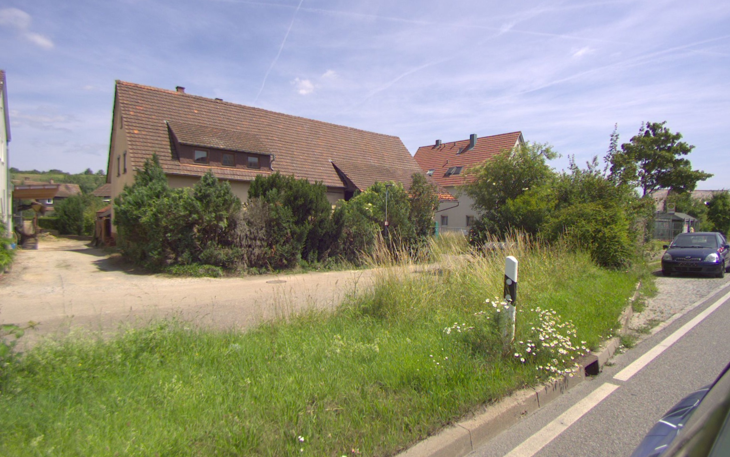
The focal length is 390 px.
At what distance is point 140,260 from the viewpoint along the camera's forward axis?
1648 cm

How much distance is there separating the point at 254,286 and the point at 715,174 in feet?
93.4

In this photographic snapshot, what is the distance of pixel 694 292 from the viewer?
10025 millimetres

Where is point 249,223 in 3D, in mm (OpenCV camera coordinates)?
(-4890, -206, 16452)

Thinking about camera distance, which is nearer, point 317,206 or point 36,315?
point 36,315

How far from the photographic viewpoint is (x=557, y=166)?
17209 millimetres

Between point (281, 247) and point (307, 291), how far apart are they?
472 cm

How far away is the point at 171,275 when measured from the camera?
14562mm

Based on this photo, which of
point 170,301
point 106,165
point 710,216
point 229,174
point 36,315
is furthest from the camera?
point 710,216

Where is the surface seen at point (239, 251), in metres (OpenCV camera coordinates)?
(-5.02, 0.86, 15.60)

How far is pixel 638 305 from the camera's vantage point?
770 centimetres

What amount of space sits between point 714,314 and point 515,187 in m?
10.6

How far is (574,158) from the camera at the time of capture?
13.7 meters

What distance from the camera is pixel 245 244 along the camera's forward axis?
15.9 m

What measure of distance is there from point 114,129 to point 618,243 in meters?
29.3

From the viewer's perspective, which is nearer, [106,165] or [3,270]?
[3,270]

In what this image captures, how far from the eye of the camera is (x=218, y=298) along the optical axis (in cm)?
1118

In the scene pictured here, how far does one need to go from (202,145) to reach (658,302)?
22129 millimetres

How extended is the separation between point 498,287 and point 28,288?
13927mm

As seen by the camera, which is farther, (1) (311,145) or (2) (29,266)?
(1) (311,145)

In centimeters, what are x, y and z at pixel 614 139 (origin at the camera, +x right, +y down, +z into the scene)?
(831, -284, 1324)

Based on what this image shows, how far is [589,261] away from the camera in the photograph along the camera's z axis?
10.9m

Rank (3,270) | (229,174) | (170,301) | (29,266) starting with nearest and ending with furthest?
(170,301), (3,270), (29,266), (229,174)
